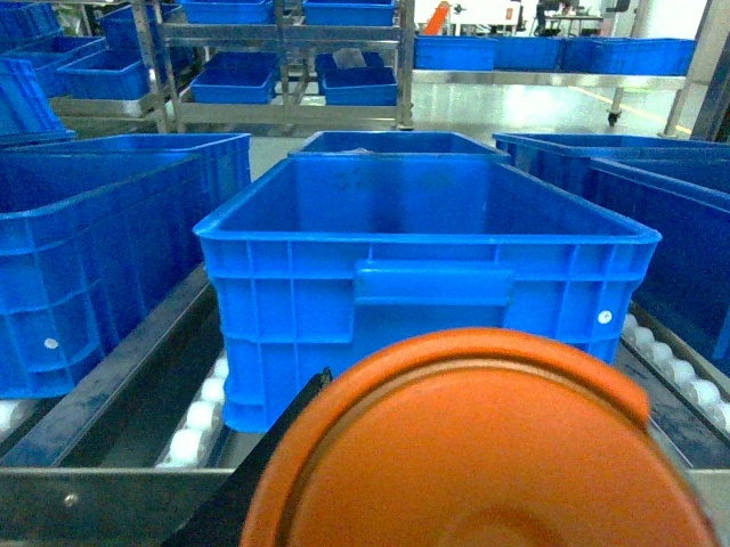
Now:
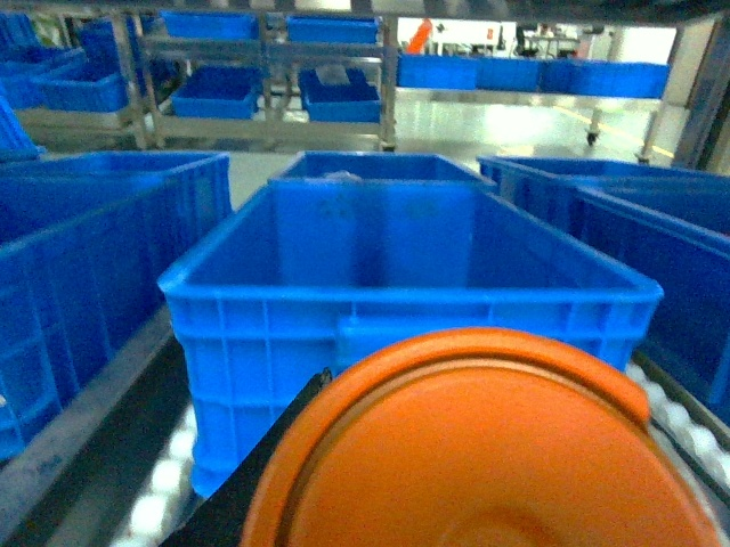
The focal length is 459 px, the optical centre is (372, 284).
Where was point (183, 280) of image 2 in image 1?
[215, 227]
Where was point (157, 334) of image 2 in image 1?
[189, 294]
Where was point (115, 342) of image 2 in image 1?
[149, 302]
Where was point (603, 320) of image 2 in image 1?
[605, 264]
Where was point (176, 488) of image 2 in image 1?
[208, 425]
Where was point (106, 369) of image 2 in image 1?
[143, 323]
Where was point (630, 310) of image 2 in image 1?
[631, 254]
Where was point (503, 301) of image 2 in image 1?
[508, 243]
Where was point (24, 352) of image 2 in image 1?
[72, 302]
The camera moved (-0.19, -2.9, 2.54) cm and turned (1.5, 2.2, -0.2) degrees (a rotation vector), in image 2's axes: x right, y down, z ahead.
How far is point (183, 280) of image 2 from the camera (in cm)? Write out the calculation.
In image 1: (215, 227)
Lens distortion: small
With the camera's turn undone = (215, 227) rotated by (-1.5, -2.2, 0.2) degrees = (196, 238)
Parallax in y = 238 - 280 = -42 px
Pixels from centre = 238 - 284 = -46 px
Depth = (focal length × move down - pixels from centre × move ahead) / parallax = (459 × (-2.9) - (-46) × 2.54) / (-42) = (-1331.1 - (-116.84)) / (-42) = -1214.26 / (-42) = 28.9 cm
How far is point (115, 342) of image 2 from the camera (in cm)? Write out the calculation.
In image 1: (149, 302)
Lens distortion: small
With the camera's turn undone = (149, 302) rotated by (-1.5, -2.2, 0.2) degrees = (126, 314)
Parallax in y = 314 - 342 = -28 px
Pixels from centre = 314 - 284 = 30 px
Depth = (focal length × move down - pixels from centre × move ahead) / parallax = (459 × (-2.9) - 30 × 2.54) / (-28) = (-1331.1 - 76.2) / (-28) = -1407.3 / (-28) = 50.3 cm
